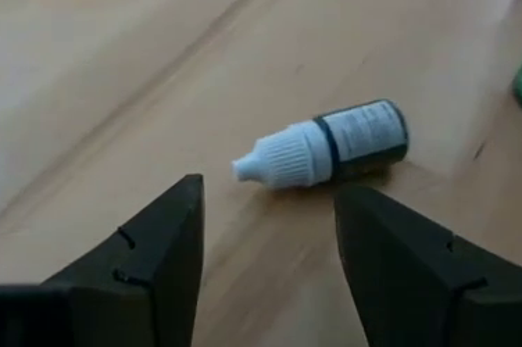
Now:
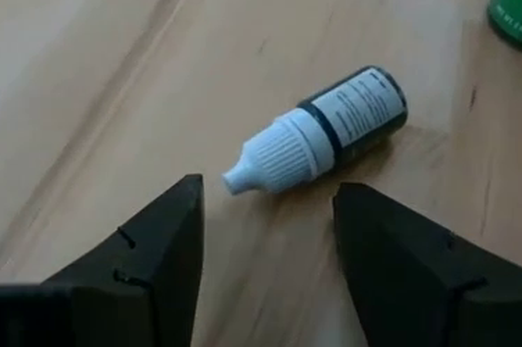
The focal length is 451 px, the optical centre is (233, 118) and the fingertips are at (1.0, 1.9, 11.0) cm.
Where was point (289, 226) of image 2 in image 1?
[281, 221]
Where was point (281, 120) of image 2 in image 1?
[294, 127]
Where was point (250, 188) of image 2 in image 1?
[254, 178]
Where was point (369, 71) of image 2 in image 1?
[381, 103]
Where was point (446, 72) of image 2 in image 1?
[459, 126]
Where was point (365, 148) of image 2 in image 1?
[363, 169]
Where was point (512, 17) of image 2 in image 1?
out of view
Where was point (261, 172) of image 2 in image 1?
[266, 167]
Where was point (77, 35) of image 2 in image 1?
[139, 32]
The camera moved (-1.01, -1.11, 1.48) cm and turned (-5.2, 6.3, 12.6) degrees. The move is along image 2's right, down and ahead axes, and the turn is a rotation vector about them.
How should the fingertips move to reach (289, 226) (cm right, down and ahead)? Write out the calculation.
Same point in image 1: (281, 221)
Lens distortion: small
With the camera's turn undone = (281, 221) rotated by (5.2, -6.3, -12.6) degrees = (248, 171)
Parallax in y = 171 - 226 = -55 px
Pixels from centre = 171 - 118 = 53 px
Depth = (focal length * move down - pixels from centre * move ahead) / parallax = (451 * (-1.11) - 53 * 1.48) / (-55) = (-500.61 - 78.44) / (-55) = -579.05 / (-55) = 10.5 cm
Right of the camera = (x - centre x) * depth / focal length = (289 - 233) * 10.5 / 451 = 1.3 cm
Down from the camera = (y - centre y) * depth / focal length = (226 - 118) * 10.5 / 451 = 2.5 cm
From the fingertips = (right, down, depth) - fingertips = (1.3, 2.5, 10.5) - (1.0, 1.9, 11.0) = (0.3, 0.6, -0.5) cm
Is that point where the fingertips would close? yes
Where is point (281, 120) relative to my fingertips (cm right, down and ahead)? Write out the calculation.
Same point in image 1: (294, 127)
Lens distortion: small
With the camera's turn undone = (294, 127) rotated by (5.2, -6.3, -12.6) degrees = (241, 78)
Parallax in y = 78 - 120 = -42 px
Pixels from centre = 78 - 118 = -40 px
Depth = (focal length * move down - pixels from centre * move ahead) / parallax = (451 * (-1.11) - (-40) * 1.48) / (-42) = (-500.61 - (-59.2)) / (-42) = -441.41 / (-42) = 10.5 cm
Right of the camera = (x - centre x) * depth / focal length = (281 - 233) * 10.5 / 451 = 1.1 cm
Down from the camera = (y - centre y) * depth / focal length = (120 - 118) * 10.5 / 451 = 0.0 cm
From the fingertips = (right, down, depth) - fingertips = (1.1, 0.0, 10.5) - (1.0, 1.9, 11.0) = (0.1, -1.9, -0.5) cm
Is that point where the fingertips would close? no
